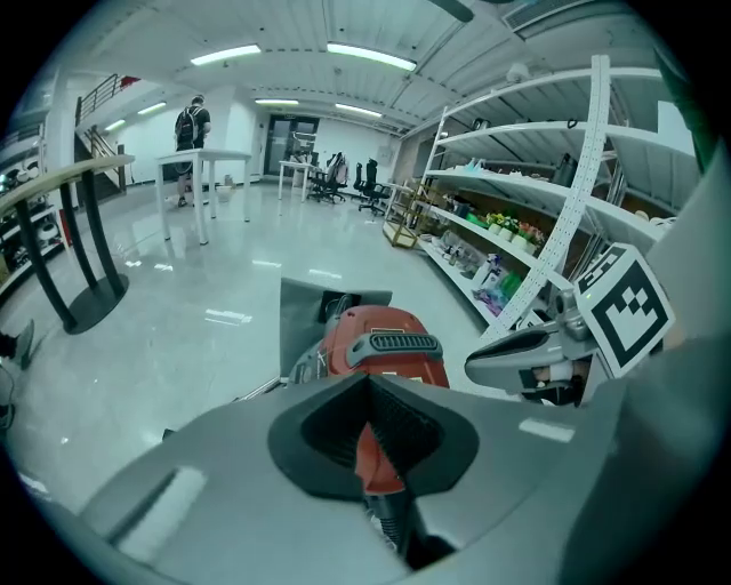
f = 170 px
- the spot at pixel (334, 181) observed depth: 3.496 m.
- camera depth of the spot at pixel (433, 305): 1.199 m.
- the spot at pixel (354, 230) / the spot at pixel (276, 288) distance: 1.617 m.
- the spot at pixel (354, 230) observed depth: 2.292 m.
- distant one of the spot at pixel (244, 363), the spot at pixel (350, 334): The spot at pixel (244, 363).
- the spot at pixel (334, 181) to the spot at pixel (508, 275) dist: 3.782 m.
